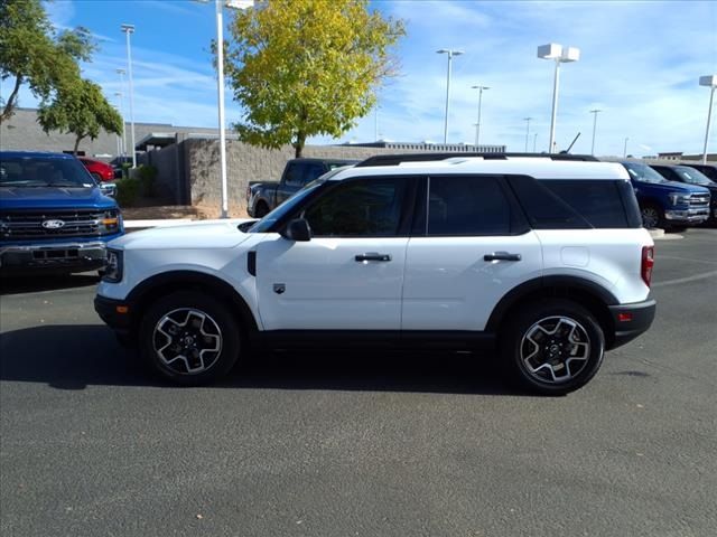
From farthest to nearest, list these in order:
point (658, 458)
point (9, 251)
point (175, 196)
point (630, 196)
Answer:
point (175, 196) → point (9, 251) → point (630, 196) → point (658, 458)

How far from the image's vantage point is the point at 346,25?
15.4 meters

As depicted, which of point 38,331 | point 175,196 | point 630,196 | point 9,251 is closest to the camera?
point 630,196

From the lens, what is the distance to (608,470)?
11.5 feet

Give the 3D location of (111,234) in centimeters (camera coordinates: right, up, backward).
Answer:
(-355, 49, -852)

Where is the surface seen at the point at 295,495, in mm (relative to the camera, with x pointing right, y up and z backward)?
(-344, -1231, -3219)

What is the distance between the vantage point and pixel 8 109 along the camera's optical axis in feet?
58.6

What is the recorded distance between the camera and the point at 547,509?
310 cm

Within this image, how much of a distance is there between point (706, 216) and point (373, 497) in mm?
17543

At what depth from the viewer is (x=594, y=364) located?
4.59 meters

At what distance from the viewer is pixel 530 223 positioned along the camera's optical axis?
4590 millimetres

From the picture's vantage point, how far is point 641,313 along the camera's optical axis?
458 centimetres

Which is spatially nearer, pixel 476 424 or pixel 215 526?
pixel 215 526

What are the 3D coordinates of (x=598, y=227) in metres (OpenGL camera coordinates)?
(1.85, 0.32, -4.57)

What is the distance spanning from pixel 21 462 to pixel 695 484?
12.9 ft

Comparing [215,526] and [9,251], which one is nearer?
[215,526]

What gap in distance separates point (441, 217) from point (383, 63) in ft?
45.4

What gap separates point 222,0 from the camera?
589 inches

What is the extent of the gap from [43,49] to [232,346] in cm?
1523

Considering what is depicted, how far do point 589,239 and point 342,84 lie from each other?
39.2 feet

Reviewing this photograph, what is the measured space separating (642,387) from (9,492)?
456 centimetres

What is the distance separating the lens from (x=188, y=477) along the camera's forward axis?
340 centimetres

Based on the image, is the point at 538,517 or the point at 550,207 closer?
the point at 538,517
